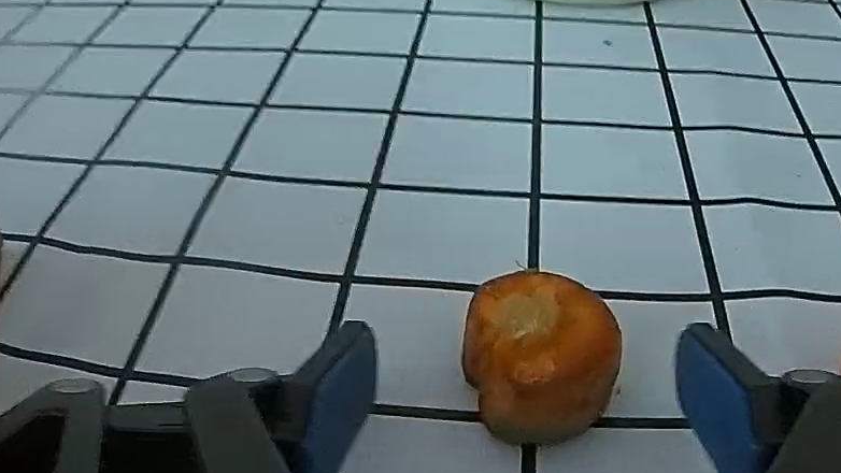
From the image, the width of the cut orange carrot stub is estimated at 3.4 cm.
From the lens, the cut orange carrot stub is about 15.7 cm away.
